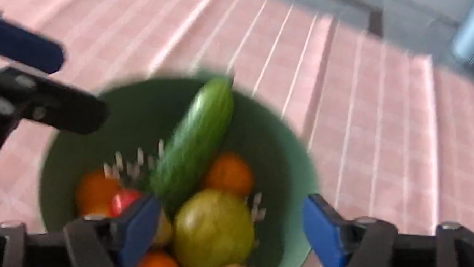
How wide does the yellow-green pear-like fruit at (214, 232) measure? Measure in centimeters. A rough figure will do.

Approximately 6 centimeters.

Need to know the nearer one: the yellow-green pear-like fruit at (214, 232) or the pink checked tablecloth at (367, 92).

The yellow-green pear-like fruit.

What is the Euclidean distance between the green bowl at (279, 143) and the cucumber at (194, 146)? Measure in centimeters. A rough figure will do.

Approximately 7 centimeters.

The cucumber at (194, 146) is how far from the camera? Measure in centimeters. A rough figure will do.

Approximately 29 centimeters.

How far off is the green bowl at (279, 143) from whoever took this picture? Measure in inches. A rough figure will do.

Approximately 12 inches.

